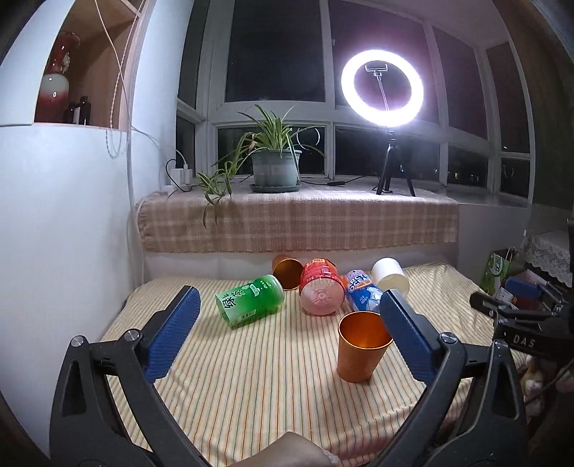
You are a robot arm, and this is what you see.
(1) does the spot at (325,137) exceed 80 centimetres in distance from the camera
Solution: Yes
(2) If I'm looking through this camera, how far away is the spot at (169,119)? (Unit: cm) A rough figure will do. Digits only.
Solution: 64
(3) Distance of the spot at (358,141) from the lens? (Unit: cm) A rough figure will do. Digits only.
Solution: 122
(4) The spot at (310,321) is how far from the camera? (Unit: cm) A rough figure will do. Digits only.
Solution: 37
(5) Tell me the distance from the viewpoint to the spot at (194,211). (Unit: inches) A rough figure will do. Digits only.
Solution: 19
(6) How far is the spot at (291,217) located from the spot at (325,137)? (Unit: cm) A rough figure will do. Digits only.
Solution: 86
